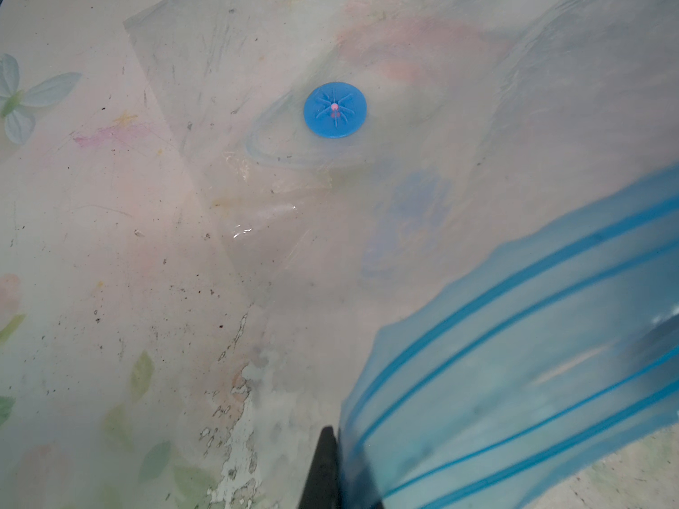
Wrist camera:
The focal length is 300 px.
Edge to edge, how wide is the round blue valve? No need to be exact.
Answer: 54 mm
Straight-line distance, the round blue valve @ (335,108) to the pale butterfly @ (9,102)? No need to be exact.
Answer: 307 mm
